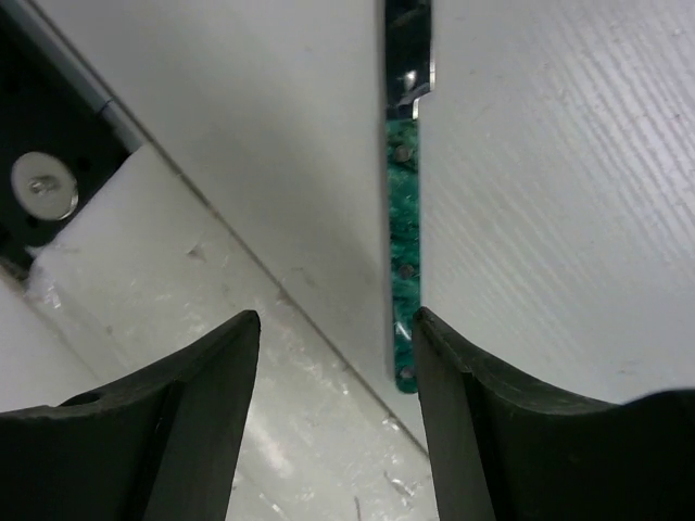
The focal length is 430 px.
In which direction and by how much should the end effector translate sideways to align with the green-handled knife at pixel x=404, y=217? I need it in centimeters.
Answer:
right: 2.7
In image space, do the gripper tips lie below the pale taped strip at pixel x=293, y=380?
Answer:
no
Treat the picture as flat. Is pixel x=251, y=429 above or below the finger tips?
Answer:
below
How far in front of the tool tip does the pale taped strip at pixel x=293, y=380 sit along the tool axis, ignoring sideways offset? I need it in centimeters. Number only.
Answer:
0.6
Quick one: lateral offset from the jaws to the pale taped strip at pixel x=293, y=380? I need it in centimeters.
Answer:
left: 2.1
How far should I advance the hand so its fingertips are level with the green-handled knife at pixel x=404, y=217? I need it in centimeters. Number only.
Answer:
4.0
